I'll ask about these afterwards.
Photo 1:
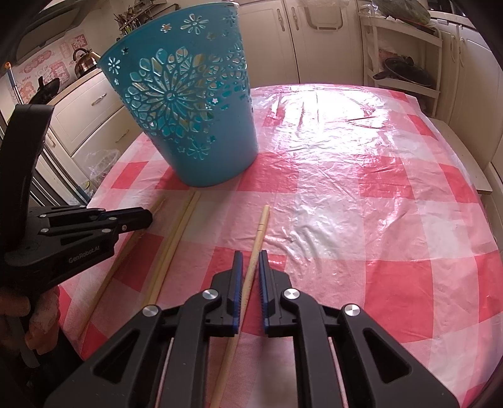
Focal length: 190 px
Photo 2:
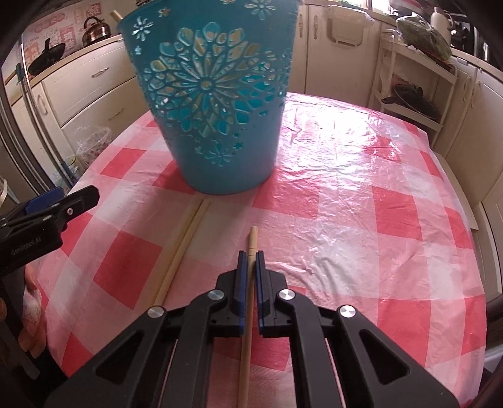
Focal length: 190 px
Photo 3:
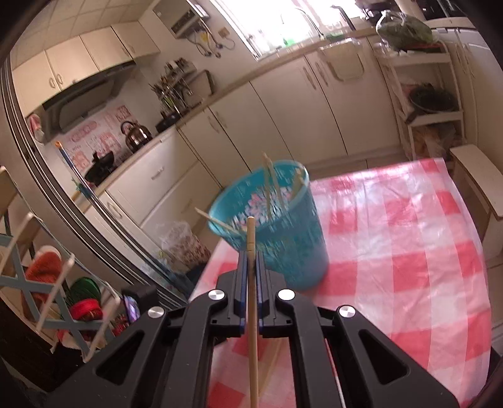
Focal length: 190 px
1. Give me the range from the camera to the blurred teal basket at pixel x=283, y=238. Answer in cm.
19.3 centimetres
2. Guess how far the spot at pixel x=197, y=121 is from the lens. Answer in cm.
130.5 centimetres
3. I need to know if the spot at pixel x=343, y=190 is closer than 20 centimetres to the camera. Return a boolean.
False
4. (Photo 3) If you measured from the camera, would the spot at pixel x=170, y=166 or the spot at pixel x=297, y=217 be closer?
The spot at pixel x=297, y=217
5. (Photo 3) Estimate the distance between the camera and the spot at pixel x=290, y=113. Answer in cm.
103.6 centimetres
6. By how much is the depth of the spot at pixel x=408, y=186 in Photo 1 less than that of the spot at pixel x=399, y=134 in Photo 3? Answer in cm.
67.8 centimetres
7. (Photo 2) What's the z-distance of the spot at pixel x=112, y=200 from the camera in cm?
17.4 centimetres
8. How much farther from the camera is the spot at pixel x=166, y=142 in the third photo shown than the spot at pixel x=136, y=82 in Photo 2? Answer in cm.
36.2 centimetres
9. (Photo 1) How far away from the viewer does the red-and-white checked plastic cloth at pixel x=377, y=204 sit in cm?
13.2 centimetres
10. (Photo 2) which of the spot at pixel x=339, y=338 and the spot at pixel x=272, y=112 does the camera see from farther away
The spot at pixel x=272, y=112
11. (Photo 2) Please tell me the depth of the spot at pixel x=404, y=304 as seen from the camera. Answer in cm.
9.5 centimetres
